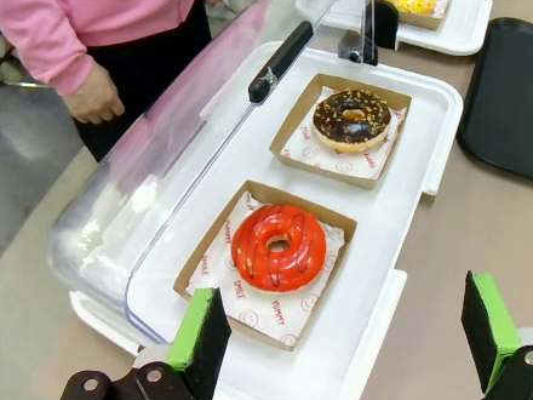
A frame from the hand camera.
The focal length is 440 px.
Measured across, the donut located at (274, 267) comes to 90 millimetres.
